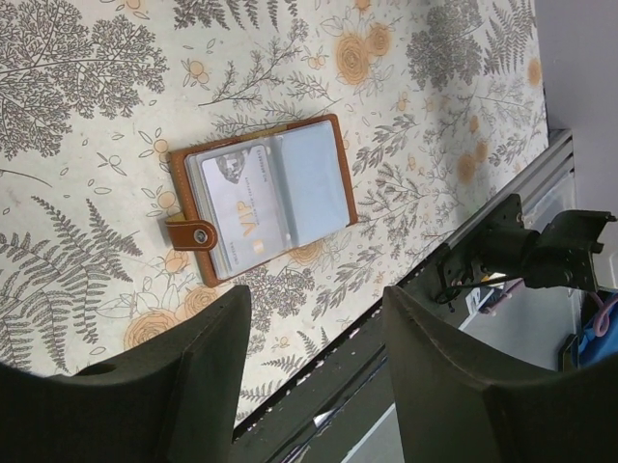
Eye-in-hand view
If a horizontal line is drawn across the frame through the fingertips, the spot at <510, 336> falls below it.
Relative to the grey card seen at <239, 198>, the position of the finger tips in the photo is lower.
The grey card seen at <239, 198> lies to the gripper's left.
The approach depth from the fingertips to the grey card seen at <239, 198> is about 139 mm.
